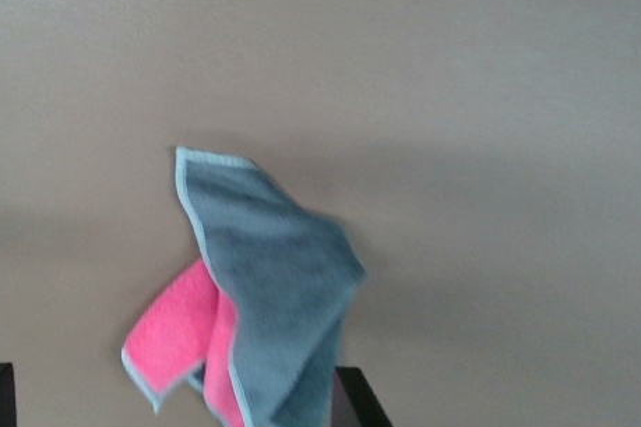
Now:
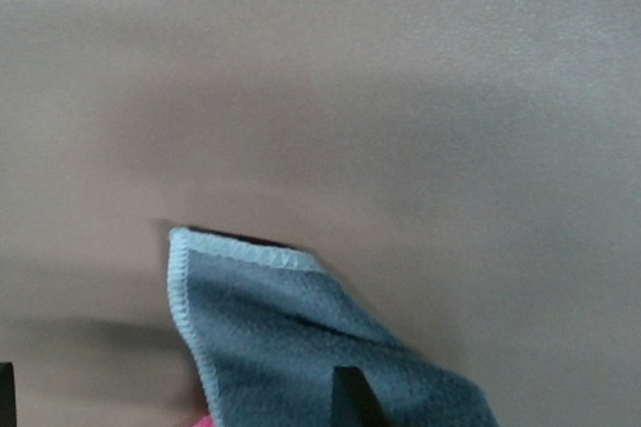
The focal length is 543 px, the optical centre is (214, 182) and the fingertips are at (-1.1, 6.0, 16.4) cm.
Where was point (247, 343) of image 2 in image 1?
[219, 209]
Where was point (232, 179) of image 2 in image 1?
[207, 121]
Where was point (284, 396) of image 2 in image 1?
[239, 236]
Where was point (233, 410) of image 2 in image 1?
[213, 246]
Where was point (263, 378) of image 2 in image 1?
[228, 227]
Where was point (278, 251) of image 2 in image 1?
[232, 159]
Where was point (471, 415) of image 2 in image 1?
[331, 235]
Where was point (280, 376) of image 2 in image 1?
[237, 225]
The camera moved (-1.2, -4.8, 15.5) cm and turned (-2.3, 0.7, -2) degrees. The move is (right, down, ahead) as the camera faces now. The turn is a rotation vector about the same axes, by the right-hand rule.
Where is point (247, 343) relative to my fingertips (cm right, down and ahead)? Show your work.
Same point in image 1: (219, 209)
Lens distortion: small
Corrected for the turn = (219, 209) rotated by (2.3, -0.7, 2) degrees = (212, 187)
Shift in y = 187 - 343 = -156 px
Pixels from centre = 187 - 182 = 5 px
Depth = (focal length × move down - pixels from centre × move ahead) / shift = (543 × (-4.8) - 5 × 15.5) / (-156) = (-2606.4 - 77.5) / (-156) = -2683.9 / (-156) = 17.2 cm
Right of the camera = (x - centre x) × depth / focal length = (247 - 214) × 17.2 / 543 = 1.0 cm
Down from the camera = (y - centre y) × depth / focal length = (343 - 182) × 17.2 / 543 = 5.1 cm
Offset = (right, down, depth) - fingertips = (1.0, 5.1, 17.2) - (-1.1, 6.0, 16.4) = (2.1, -0.9, 0.8) cm
Would closing now pinch that exact spot? maybe
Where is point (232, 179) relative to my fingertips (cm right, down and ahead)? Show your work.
Same point in image 1: (207, 121)
Lens distortion: small
Corrected for the turn = (207, 121) rotated by (2.3, -0.7, 2) degrees = (203, 98)
Shift in y = 98 - 179 = -81 px
Pixels from centre = 98 - 182 = -84 px
Depth = (focal length × move down - pixels from centre × move ahead) / shift = (543 × (-4.8) - (-84) × 15.5) / (-81) = (-2606.4 - (-1302)) / (-81) = -1304.4 / (-81) = 16.1 cm
Right of the camera = (x - centre x) × depth / focal length = (232 - 214) × 16.1 / 543 = 0.5 cm
Down from the camera = (y - centre y) × depth / focal length = (179 - 182) × 16.1 / 543 = -0.1 cm
Offset = (right, down, depth) - fingertips = (0.5, -0.1, 16.1) - (-1.1, 6.0, 16.4) = (1.6, -6.1, -0.3) cm
Would closing now pinch that exact spot? no
